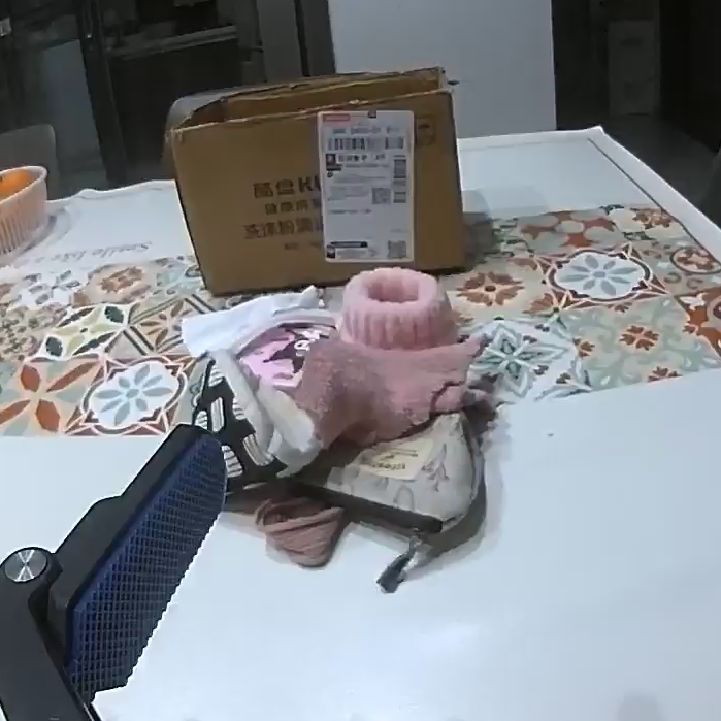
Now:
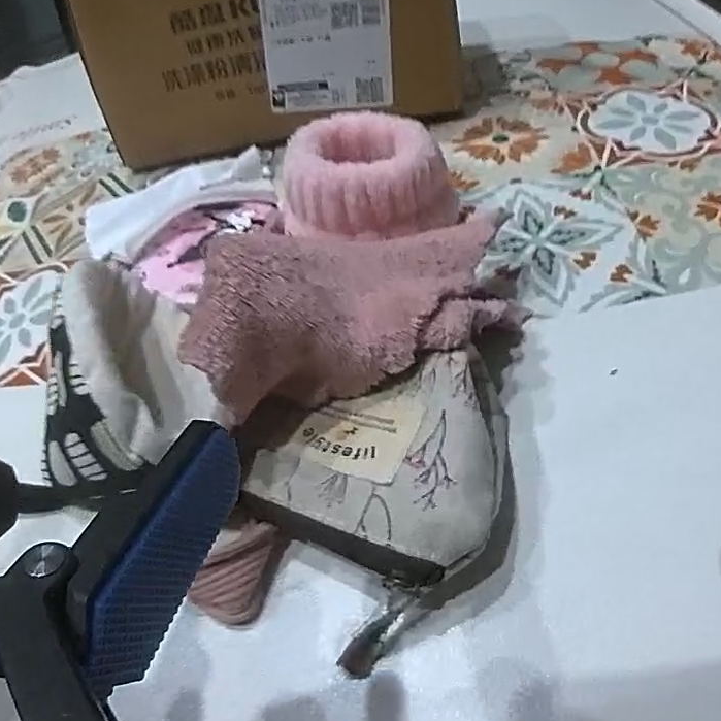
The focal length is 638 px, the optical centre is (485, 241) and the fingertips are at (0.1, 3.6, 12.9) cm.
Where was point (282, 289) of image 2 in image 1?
[354, 372]
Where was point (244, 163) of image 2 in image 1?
[306, 296]
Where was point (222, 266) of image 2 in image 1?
[322, 357]
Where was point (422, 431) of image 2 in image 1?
[432, 454]
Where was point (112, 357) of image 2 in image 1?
[257, 402]
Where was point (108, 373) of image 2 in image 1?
[257, 409]
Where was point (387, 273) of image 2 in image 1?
[413, 370]
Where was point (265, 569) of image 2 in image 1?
[334, 534]
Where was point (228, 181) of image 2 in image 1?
[296, 308]
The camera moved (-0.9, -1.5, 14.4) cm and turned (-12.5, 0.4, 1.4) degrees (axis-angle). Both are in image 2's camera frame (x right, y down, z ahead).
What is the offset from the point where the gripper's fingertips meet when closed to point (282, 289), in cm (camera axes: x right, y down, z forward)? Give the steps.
Same point in image 1: (354, 372)
Lens distortion: small
Without the rotation = (354, 372) rotated by (12.5, -0.4, -1.4) degrees = (354, 234)
Shift in x = 354 − 282 = 72 px
Pixels from centre = 354 − 485 = -131 px
Depth = (focal length × move right − pixels from centre × move ahead) ÷ shift = (638 × (-0.9) − (-131) × 14.4) ÷ 72 = (-574.2 − (-1886.4)) ÷ 72 = 1312.2 ÷ 72 = 18.2 cm
Right of the camera ≈ -6.1 cm
Down from the camera ≈ 1.4 cm
Offset = (right, down, depth) − fingertips = (-6.1, 1.4, 18.2) − (0.1, 3.6, 12.9) = (-6.2, -2.2, 5.3) cm
Between the fingers? no
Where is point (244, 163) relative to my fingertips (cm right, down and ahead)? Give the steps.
Same point in image 1: (306, 296)
Lens distortion: too large to triangulate
Depth ≈ 33.7 cm
Right of the camera ≈ -13.4 cm
Down from the camera ≈ -4.3 cm
Offset = (right, down, depth) − fingertips = (-13.4, -4.3, 33.7) − (0.1, 3.6, 12.9) = (-13.5, -7.9, 20.8) cm
Between the fingers? no
